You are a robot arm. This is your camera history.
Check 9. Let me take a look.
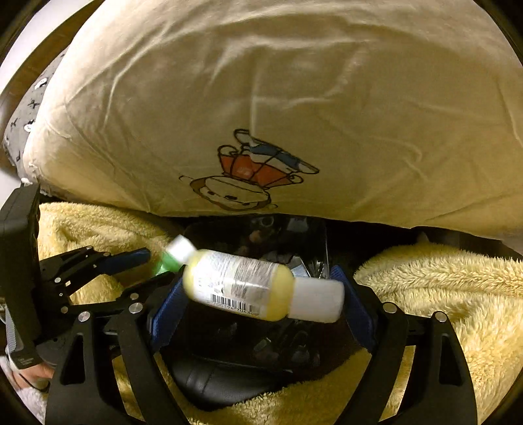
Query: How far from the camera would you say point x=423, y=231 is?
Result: approx. 28.0 cm
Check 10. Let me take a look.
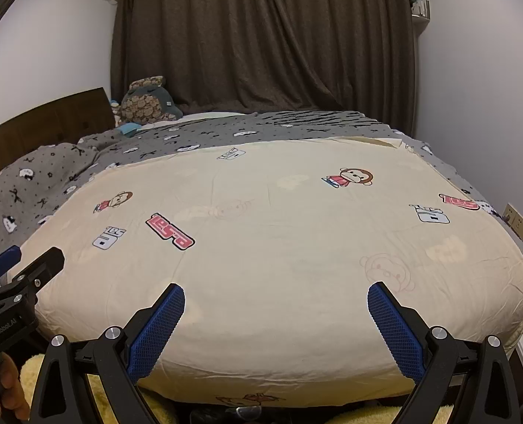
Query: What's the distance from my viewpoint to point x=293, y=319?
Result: approx. 21.4 cm
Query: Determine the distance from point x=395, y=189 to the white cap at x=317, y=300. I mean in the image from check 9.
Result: approx. 8.2 cm
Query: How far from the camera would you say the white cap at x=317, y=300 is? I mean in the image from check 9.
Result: approx. 8.6 cm
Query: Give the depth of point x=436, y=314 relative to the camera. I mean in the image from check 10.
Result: approx. 17.8 cm
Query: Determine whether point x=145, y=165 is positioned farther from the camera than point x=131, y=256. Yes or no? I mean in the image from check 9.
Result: no
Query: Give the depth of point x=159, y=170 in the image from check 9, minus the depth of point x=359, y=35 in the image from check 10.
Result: -108.7 cm
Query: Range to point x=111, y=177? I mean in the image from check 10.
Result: approx. 67.5 cm
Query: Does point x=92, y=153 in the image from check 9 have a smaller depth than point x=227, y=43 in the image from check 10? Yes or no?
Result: yes
